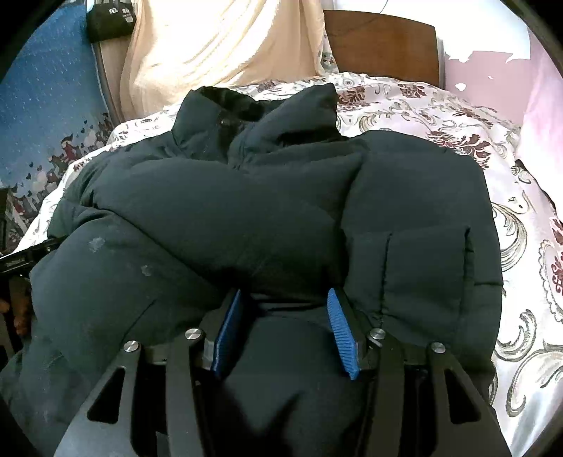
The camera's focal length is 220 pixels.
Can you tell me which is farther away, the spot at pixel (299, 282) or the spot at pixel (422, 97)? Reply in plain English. It would be the spot at pixel (422, 97).
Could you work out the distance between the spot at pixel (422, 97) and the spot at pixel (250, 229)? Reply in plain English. Best guess: 0.77 metres.
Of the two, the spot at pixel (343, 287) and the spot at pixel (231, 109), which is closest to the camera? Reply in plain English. Should be the spot at pixel (343, 287).
